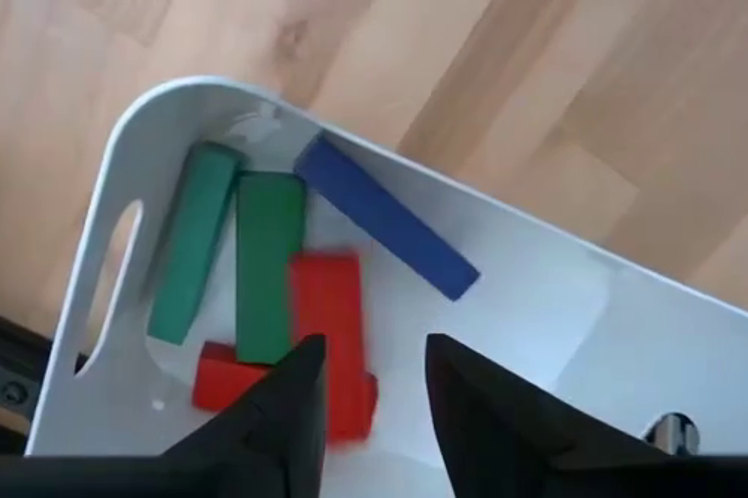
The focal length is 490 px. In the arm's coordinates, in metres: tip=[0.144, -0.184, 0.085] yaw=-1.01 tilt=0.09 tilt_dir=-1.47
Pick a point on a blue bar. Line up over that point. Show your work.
Blue bar: pixel (383, 217)
Going straight down, the gripper lands at: (334, 235)
Gap right in the image ≈ 0.013 m
Gap up in the image ≈ 0.015 m
Image right, in the arm's axes = (cos(yaw), sin(yaw)) = (cos(-1.01), sin(-1.01)) = (0.532, -0.847)
Image up, in the arm's axes = (-sin(yaw), cos(yaw)) = (0.847, 0.532)
Move = gap right · image right + gap up · image up = 0.013 · (0.532, -0.847) + 0.015 · (0.847, 0.532) = (0.020, -0.003) m
New position = tip + move = (0.144, -0.184) + (0.020, -0.003) = (0.164, -0.187) m
Distance to move = √(0.020² + (-0.003)²) = 0.02022 m
Lined up before moving (within 0.02 m)? 0.02022 ≥ 0.02, so no
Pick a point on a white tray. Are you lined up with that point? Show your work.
White tray: pixel (548, 298)
Going straight down, the gripper lands at: (334, 235)
Gap right in the image ≈ 0.091 m
Gap up in the image ≈ -0.030 m
Image right, in the arm's axes = (cos(yaw), sin(yaw)) = (cos(-1.01), sin(-1.01)) = (0.532, -0.847)
Image up, in the arm's axes = (-sin(yaw), cos(yaw)) = (0.847, 0.532)
Move = gap right · image right + gap up · image up = 0.091 · (0.532, -0.847) + (-0.030) · (0.847, 0.532) = (0.023, -0.093) m
New position = tip + move = (0.144, -0.184) + (0.023, -0.093) = (0.167, -0.277) m
Distance to move = √(0.023² + (-0.093)²) = 0.096 m
Lined up (within 0.02 m)? 0.096 ≥ 0.02, so no
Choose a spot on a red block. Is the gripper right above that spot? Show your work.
Red block: pixel (326, 298)
Going straight down, the gripper lands at: (334, 235)
Gap right in the image ≈ -0.005 m
Gap up in the image ≈ -0.018 m
Image right, in the arm's axes = (cos(yaw), sin(yaw)) = (cos(-1.01), sin(-1.01)) = (0.532, -0.847)
Image up, in the arm's axes = (-sin(yaw), cos(yaw)) = (0.847, 0.532)
Move = gap right · image right + gap up · image up = -0.005 · (0.532, -0.847) + (-0.018) · (0.847, 0.532) = (-0.018, -0.005) m
New position = tip + move = (0.144, -0.184) + (-0.018, -0.005) = (0.126, -0.189) m
Distance to move = √((-0.018)² + (-0.005)²) = 0.019 m
Lined up (within 0.02 m)? 0.019 < 0.02, so yes
